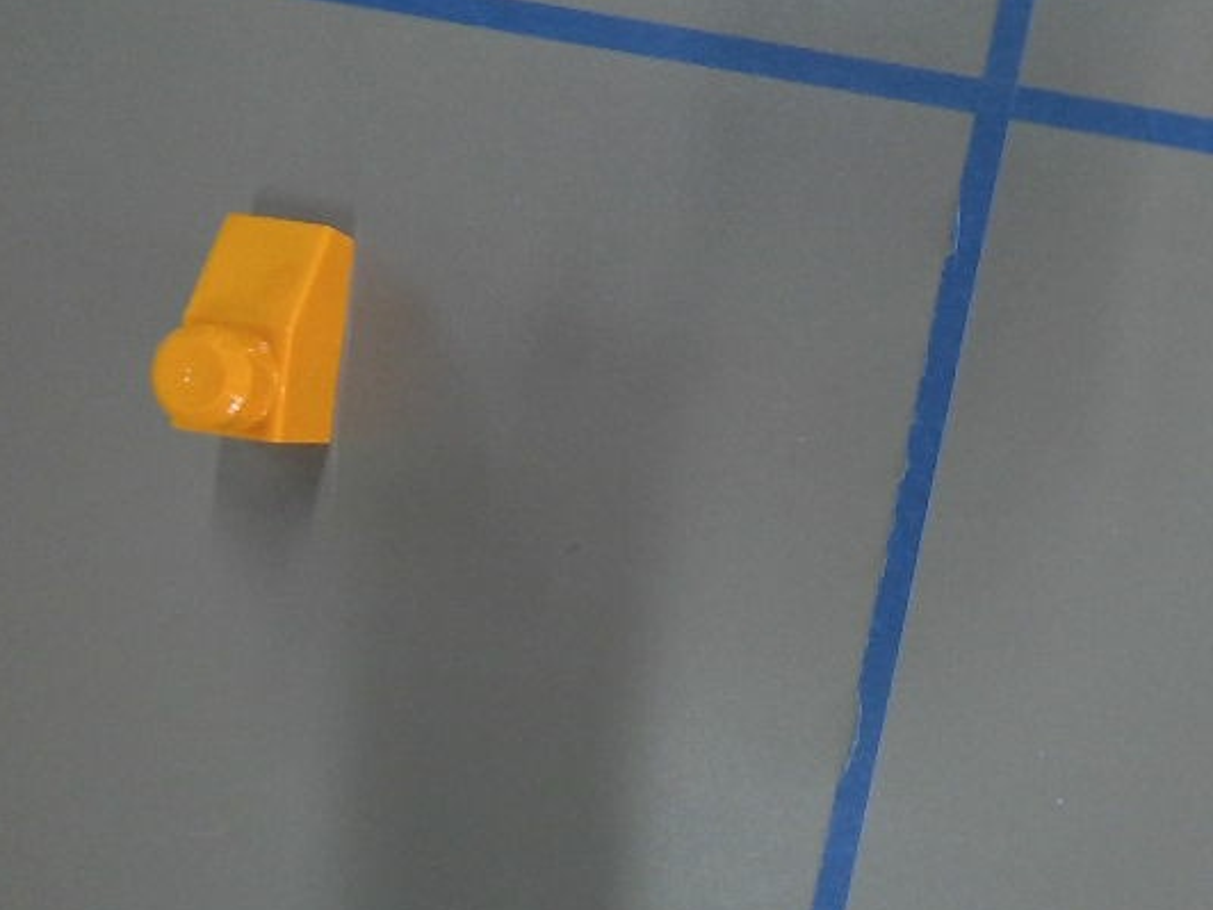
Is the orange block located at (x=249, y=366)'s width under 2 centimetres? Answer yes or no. no
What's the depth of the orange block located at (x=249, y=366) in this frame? 276 millimetres
